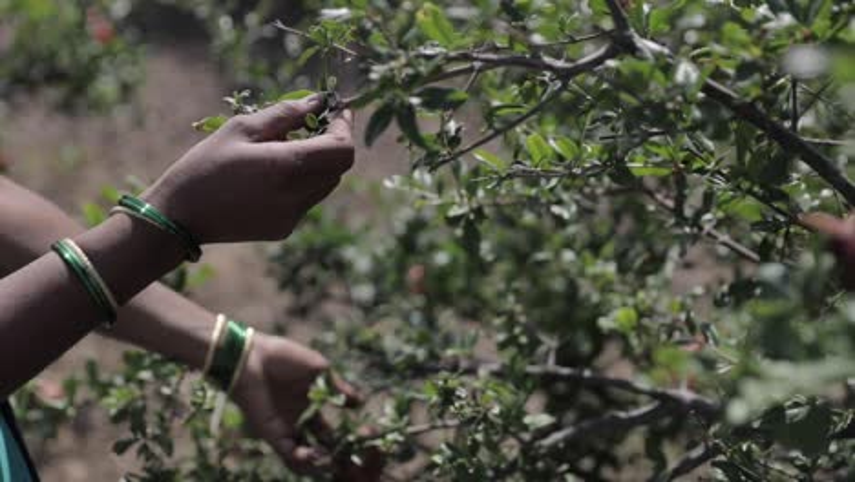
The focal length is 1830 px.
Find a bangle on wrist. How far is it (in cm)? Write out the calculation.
Pixel: (159, 221)
Edges: (121, 198), (200, 251)
Apparent size = √((200 − 121)² + (251 − 198)²) = 95 px
Physical size ≈ 6.1 cm
Distance = focal length × physical size ÷ apparent size = 1830 × 6.1 ÷ 95 = 117.5 cm
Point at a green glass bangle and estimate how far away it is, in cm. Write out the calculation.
Pixel: (86, 278)
Edges: (61, 240), (114, 324)
Apparent size = √((114 − 61)² + (324 − 240)²) = 99 px
Physical size ≈ 6.4 cm
Distance = focal length × physical size ÷ apparent size = 1830 × 6.4 ÷ 99 = 118.3 cm
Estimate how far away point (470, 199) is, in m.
1.449
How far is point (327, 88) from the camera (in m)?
1.189
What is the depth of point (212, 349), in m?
1.521
